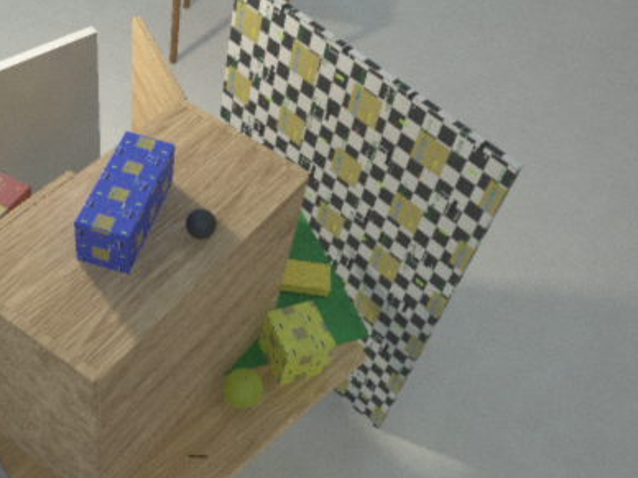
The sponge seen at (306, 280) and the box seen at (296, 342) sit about 0.2 metres from each other.
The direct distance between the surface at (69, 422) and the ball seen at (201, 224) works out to 0.3 metres.
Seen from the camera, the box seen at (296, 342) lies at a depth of 1.3 metres.
